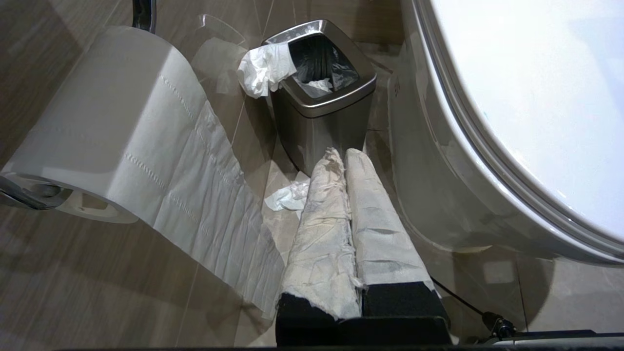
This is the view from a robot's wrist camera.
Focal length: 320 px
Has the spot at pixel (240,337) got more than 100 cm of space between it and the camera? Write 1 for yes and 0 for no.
0

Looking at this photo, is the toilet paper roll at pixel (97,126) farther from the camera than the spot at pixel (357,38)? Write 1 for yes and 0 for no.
0

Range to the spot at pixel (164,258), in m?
I'd estimate 0.363 m.

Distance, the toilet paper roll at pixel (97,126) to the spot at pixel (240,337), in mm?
Roughly 618 mm.

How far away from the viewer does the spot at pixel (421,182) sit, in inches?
The depth is 26.4 in.

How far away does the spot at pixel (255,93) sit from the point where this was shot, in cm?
Roughly 59.2 cm.

